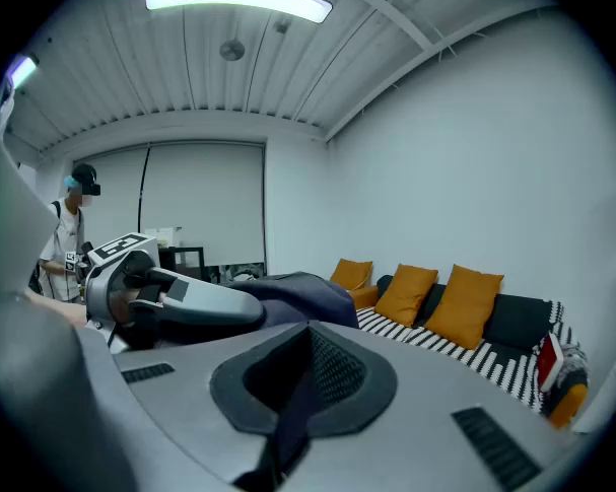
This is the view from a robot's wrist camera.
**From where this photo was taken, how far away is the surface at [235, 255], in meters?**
1.985

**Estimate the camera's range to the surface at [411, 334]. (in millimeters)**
853

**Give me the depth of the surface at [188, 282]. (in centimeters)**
10.5

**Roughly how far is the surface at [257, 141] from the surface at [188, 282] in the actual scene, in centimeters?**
263.1

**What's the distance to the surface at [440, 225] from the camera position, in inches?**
41.3

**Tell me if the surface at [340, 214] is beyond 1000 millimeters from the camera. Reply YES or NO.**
YES

